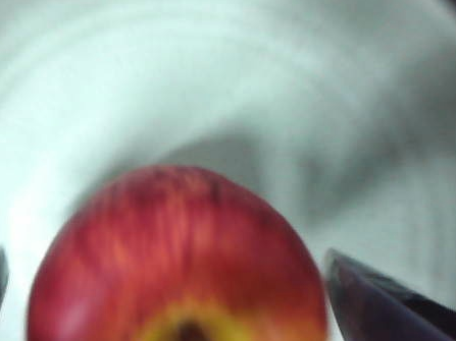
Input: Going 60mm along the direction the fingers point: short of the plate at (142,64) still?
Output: no
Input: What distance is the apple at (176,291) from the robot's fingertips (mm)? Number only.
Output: 50
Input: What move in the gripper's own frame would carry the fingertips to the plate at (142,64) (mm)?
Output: 8 to the left, 52 up, 32 forward
